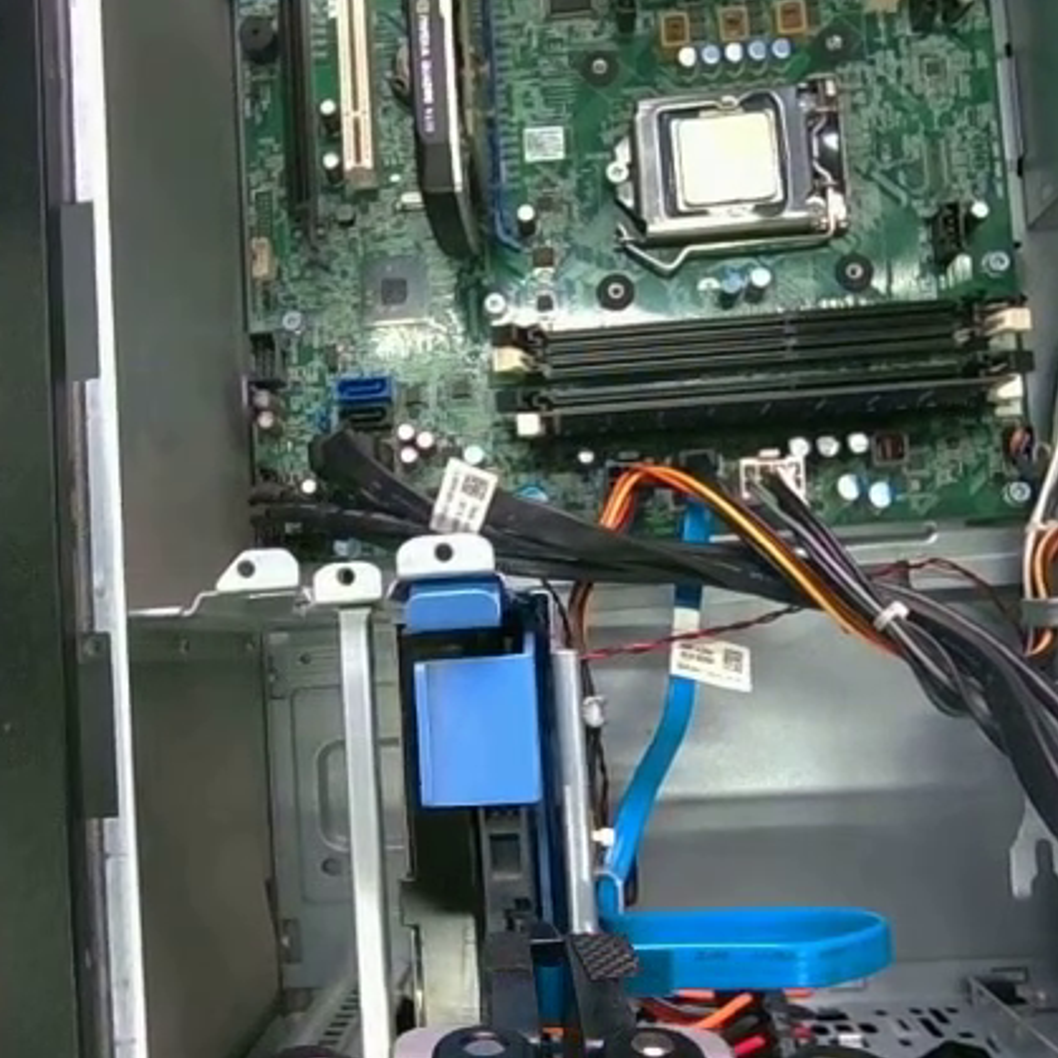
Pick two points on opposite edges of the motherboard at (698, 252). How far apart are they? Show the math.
Real size ≈ 24.4 cm
Edges: (248, 252), (1013, 252)
Apparent size = 1013 − 248 = 765 px
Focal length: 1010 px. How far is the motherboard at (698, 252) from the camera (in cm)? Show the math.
Distance = focal length × real size / apparent size = 1010 × 24.4 / 765 = 32.2 cm
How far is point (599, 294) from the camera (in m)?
0.320
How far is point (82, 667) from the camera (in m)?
0.171
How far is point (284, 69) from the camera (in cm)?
32.6
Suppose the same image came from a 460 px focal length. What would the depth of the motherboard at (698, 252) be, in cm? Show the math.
Distance = focal length × real size / apparent size = 460 × 24.4 / 765 = 14.7 cm
